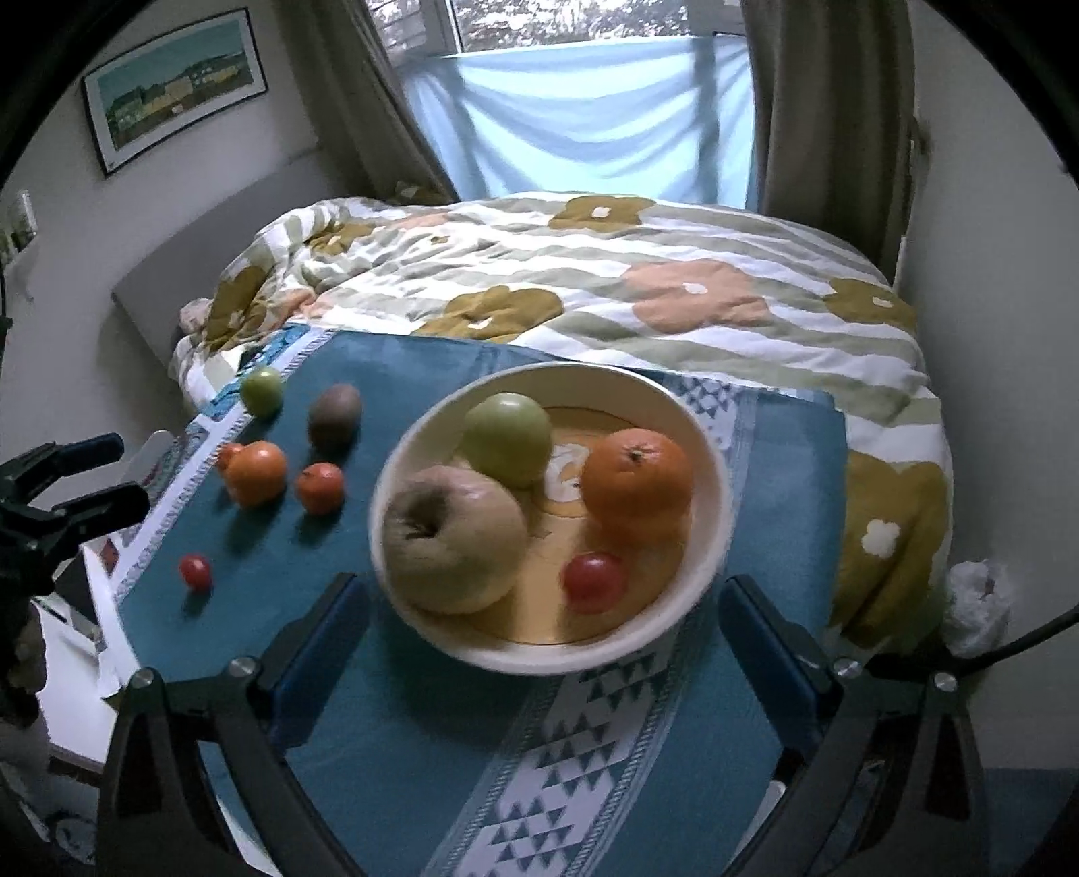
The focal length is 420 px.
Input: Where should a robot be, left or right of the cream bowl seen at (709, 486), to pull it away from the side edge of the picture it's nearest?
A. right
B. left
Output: B.
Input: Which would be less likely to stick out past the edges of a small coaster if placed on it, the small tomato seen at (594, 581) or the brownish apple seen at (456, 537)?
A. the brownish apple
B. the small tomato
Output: B.
